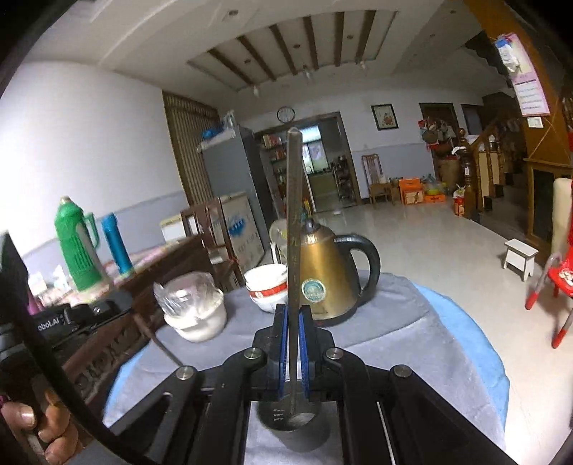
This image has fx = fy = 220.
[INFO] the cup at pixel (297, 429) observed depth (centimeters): 18.3
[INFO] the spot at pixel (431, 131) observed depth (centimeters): 345.3
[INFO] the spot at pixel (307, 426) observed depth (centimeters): 18.7
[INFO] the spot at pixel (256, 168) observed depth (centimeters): 298.8
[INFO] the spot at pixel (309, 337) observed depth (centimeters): 10.4
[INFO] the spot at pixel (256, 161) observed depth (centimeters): 305.0
